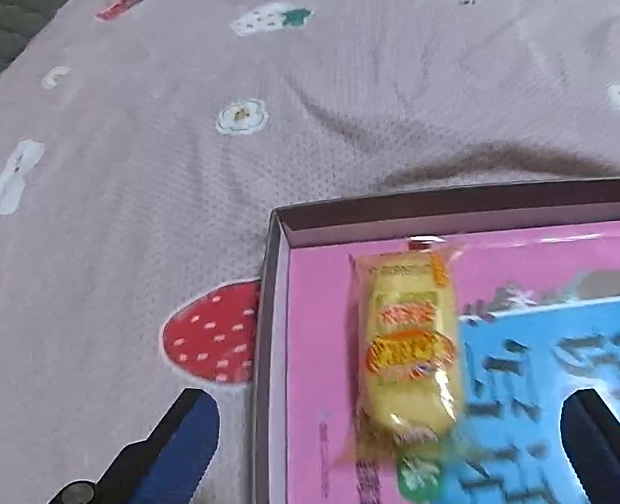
Q1. Give me the range from the camera to the point at <310, 66>. In millimeters, please.
A1. The point at <310, 66> sits about 335 mm away.

Q2. Quick one: depth of the point at <511, 191> (millimeters)?
A2. Depth: 218 mm.

Q3. How much depth separates the point at <559, 227> from the point at <473, 51> (millimeters)?
A3. I'd say 93 mm.

Q4. At what distance from the camera does the point at <546, 274> appear (millimeters)?
A4. Its depth is about 213 mm.

Q5. Which is closest to the camera between the point at <171, 292> and the point at <306, 92>?
A5. Pretty sure it's the point at <171, 292>.

